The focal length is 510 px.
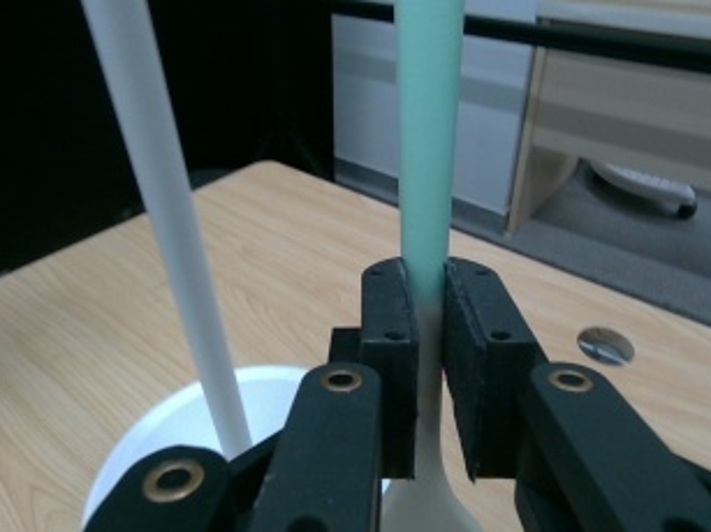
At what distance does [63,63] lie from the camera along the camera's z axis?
1325 mm

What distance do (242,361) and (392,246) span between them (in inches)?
8.98

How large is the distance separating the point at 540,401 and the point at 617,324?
1.531 feet

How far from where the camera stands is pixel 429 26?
2.98 inches

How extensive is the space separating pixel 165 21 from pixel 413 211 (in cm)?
164.8

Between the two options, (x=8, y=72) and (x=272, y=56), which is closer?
(x=8, y=72)

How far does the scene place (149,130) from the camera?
0.18 meters

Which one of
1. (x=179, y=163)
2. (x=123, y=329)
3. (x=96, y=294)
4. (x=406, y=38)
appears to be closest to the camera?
(x=406, y=38)

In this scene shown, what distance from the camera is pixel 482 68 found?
1.44 meters

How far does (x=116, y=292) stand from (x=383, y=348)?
525 mm

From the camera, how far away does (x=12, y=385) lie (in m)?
0.44

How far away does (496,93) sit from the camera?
145.3cm

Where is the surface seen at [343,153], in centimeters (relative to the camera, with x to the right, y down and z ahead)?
(-4.2, -43.2, 194.7)

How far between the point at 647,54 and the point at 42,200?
4.951ft

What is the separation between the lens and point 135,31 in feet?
0.55

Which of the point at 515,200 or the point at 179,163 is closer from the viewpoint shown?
the point at 179,163

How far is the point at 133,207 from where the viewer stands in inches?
64.73

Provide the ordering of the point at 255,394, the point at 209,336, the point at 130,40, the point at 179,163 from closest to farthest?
the point at 130,40
the point at 179,163
the point at 209,336
the point at 255,394

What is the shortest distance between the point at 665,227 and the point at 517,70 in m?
0.80

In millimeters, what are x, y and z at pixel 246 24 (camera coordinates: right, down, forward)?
(-357, -799, 1678)

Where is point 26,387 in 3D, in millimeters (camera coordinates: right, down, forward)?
(-277, 103, 437)

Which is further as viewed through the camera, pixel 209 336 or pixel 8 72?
pixel 8 72

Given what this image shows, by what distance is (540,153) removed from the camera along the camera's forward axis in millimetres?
1594
